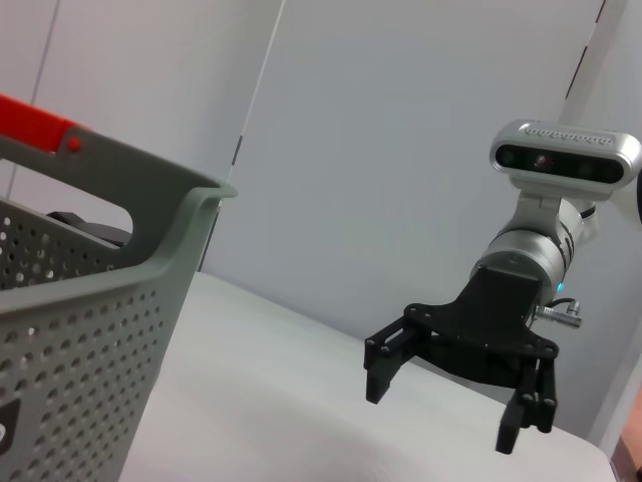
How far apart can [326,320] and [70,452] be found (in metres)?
0.62

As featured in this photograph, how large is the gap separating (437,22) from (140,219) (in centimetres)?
57.1

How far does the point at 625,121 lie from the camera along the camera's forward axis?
77.3 cm

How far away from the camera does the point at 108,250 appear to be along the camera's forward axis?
378 mm

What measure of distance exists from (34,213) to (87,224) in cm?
5.5

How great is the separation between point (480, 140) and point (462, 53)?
11.3cm

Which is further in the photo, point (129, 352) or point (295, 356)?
point (295, 356)

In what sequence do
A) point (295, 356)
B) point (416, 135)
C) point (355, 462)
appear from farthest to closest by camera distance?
point (416, 135)
point (295, 356)
point (355, 462)

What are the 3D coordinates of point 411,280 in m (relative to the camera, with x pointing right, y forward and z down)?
(0.134, 0.844, 0.048)

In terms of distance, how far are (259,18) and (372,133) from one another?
0.694 ft

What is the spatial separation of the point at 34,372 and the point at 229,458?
254 millimetres

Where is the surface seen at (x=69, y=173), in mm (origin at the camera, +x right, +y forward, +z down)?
(-152, 383, -45)

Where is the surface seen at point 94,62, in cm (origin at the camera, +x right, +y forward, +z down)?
(-20.2, 56.7, -16.8)

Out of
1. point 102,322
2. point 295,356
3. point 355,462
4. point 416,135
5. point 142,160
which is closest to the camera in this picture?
point 102,322

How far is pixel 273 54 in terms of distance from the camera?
0.84 m

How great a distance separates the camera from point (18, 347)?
0.669 feet

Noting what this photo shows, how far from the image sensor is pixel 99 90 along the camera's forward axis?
1.922ft

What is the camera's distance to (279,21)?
0.84m

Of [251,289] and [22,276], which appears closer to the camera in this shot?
[22,276]

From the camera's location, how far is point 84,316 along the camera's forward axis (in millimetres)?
236

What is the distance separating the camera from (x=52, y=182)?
0.58 m

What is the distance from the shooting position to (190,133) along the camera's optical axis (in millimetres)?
752

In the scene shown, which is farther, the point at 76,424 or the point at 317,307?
the point at 317,307
